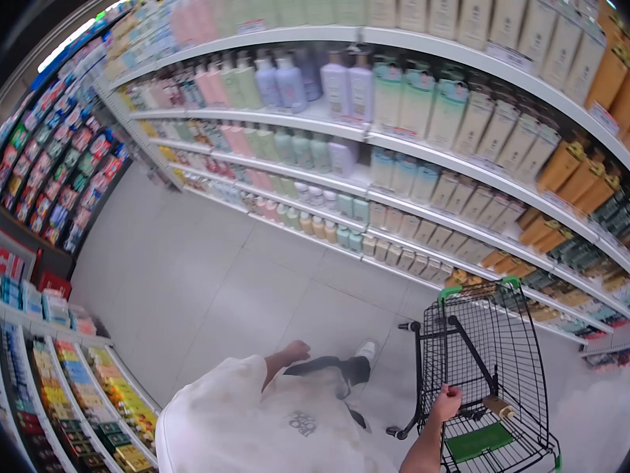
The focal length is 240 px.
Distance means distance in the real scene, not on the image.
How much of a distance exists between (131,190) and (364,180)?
271.1 centimetres

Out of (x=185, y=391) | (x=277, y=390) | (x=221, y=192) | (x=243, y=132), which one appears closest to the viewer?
(x=185, y=391)

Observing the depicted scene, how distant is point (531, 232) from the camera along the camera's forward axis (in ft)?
2.28

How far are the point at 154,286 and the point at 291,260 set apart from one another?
128.4 centimetres

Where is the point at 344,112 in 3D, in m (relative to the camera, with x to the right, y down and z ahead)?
(0.086, -0.375, 0.662)

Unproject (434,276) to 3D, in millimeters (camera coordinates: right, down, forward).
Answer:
(670, 220, 1227)

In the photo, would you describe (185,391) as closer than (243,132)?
Yes

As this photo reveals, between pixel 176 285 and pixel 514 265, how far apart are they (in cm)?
228.7

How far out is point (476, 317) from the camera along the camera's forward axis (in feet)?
2.91

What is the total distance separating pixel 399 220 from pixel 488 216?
436 mm

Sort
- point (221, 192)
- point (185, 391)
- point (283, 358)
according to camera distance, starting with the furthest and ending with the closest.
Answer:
point (221, 192), point (283, 358), point (185, 391)

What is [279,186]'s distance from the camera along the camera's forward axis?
1342mm

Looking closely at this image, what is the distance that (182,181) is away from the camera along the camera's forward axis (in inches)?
82.38

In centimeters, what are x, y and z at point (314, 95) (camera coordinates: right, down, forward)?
(-0.5, -50.1, 75.5)

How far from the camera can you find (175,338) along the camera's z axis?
1.63 m

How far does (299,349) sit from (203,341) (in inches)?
52.35

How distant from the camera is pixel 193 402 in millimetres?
179

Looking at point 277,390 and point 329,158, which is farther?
point 329,158

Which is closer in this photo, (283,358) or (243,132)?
(283,358)

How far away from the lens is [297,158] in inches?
38.79

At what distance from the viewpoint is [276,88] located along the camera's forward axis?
2.220ft

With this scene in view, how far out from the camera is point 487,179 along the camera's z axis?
0.58 m

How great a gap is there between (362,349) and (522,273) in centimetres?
98.7
